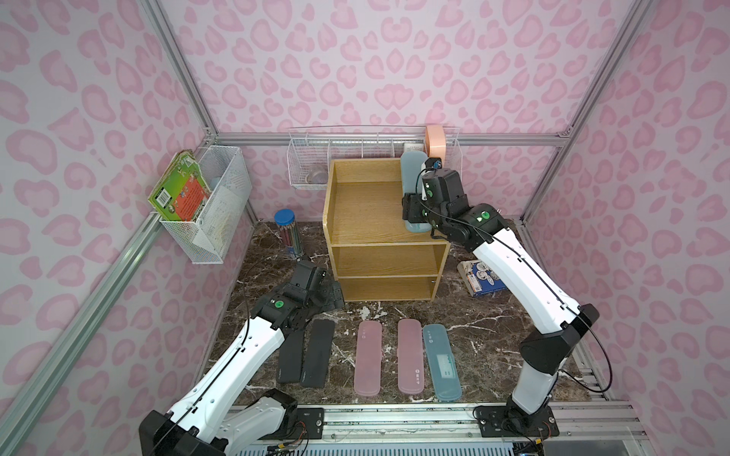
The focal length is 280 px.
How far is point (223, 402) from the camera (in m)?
0.419
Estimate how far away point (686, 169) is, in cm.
64.0
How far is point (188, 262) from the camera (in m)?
0.824
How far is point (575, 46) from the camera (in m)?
0.790
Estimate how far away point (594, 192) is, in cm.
90.0
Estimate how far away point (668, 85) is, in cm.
66.8
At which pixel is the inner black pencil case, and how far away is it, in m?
(320, 348), 0.869 m
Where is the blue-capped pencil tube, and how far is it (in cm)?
(284, 218), 97.0 cm
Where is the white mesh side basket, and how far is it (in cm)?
(208, 238), 74.0 cm
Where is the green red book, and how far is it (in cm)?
(181, 192), 73.4 cm
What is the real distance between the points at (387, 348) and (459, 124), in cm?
77.3
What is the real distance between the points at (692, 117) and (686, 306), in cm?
41.9
